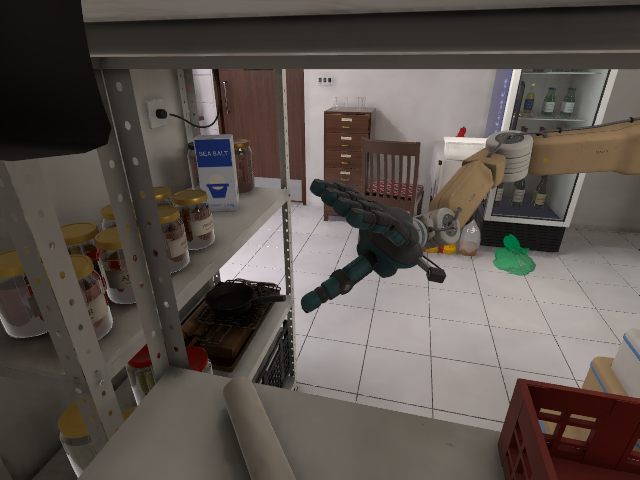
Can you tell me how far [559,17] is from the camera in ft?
0.43

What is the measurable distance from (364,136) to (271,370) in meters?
2.23

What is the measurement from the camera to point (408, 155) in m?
2.53

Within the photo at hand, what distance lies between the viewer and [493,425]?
152.8cm

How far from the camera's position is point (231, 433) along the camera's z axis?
46.5 centimetres

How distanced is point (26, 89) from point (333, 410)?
53.5cm

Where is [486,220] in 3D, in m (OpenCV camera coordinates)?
(1.317, -0.154, 2.922)

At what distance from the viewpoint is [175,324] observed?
534mm

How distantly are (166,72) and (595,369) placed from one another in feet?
5.50

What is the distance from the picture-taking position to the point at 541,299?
2.35 meters

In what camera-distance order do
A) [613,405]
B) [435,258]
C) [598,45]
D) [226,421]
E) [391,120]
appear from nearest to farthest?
[598,45]
[613,405]
[226,421]
[435,258]
[391,120]

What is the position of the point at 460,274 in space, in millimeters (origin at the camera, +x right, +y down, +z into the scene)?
(1000, 245, 2628)

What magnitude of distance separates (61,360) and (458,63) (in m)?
0.59

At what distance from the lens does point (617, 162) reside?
809 millimetres

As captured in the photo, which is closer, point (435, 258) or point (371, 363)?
point (371, 363)

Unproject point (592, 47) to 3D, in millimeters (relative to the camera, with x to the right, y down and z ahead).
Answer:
(98, -69, 132)

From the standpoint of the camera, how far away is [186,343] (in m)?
1.23

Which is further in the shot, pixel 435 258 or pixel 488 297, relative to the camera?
pixel 435 258

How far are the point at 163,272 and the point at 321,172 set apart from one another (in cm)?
332.7

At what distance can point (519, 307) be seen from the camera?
2270 millimetres

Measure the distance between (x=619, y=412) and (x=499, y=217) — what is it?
2707 millimetres

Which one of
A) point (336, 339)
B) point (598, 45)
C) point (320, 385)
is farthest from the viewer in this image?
point (336, 339)

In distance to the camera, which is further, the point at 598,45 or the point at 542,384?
the point at 542,384
